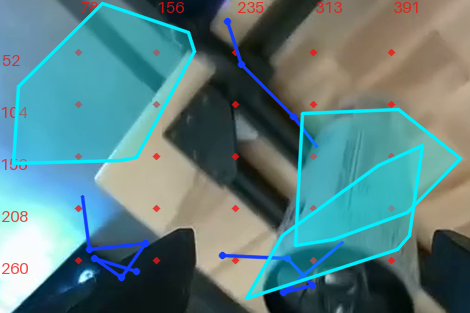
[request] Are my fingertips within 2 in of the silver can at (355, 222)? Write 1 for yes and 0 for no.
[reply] 1
